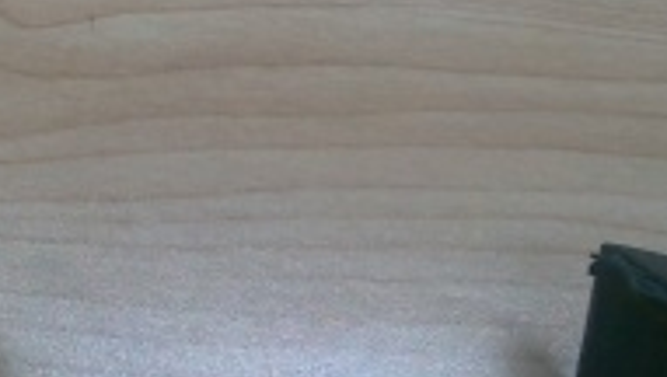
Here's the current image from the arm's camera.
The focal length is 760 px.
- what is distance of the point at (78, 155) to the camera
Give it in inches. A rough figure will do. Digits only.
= 5
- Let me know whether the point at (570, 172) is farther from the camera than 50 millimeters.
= Yes
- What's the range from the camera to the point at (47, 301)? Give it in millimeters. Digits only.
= 104
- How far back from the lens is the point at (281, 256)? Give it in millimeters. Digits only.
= 113
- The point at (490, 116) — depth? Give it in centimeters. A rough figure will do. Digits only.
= 13
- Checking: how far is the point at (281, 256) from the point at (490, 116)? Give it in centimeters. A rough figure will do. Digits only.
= 4
